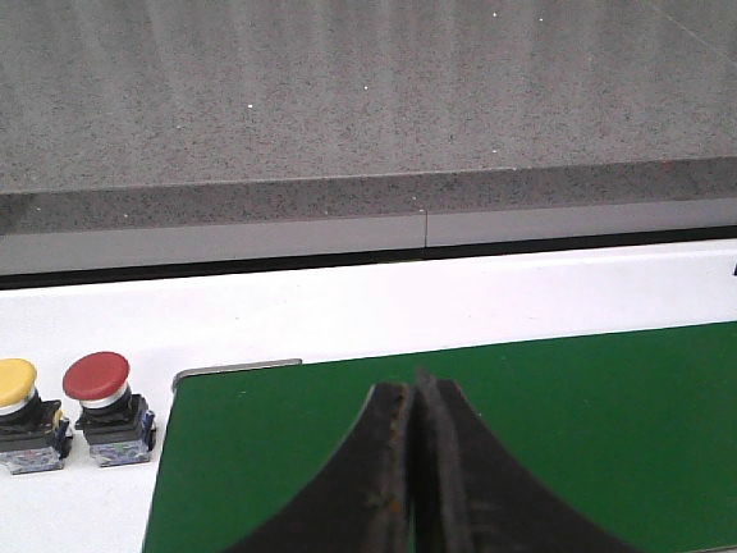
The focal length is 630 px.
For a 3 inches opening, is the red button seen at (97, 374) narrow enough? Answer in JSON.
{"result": true}

